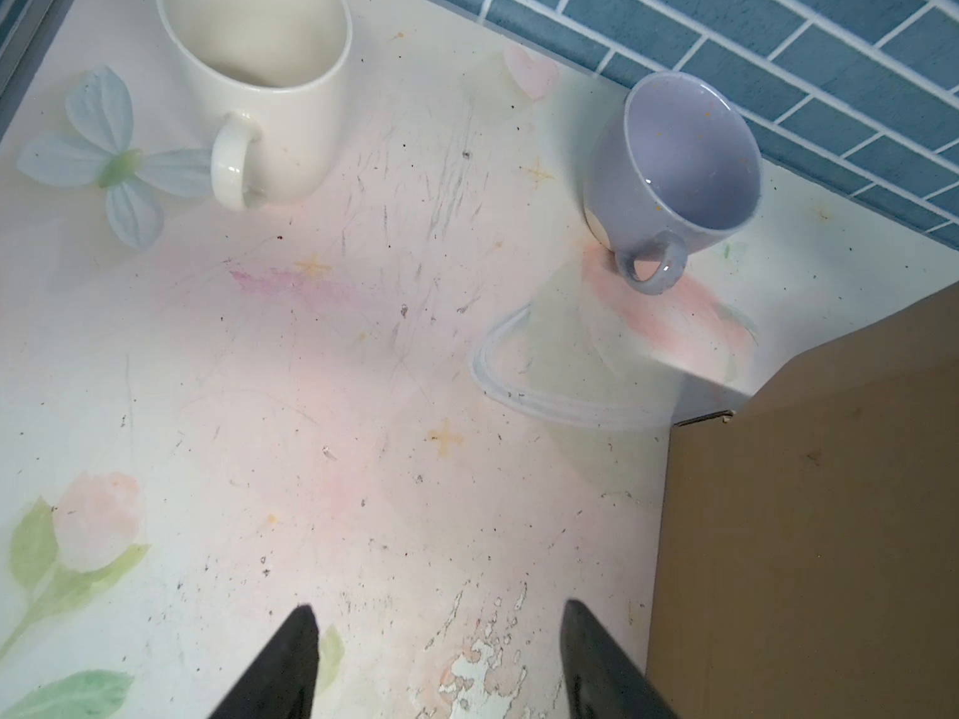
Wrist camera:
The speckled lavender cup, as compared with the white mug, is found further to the right in the image.
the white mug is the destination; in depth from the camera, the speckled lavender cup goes closer
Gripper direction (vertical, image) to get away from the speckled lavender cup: down.
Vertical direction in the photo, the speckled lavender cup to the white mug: up.
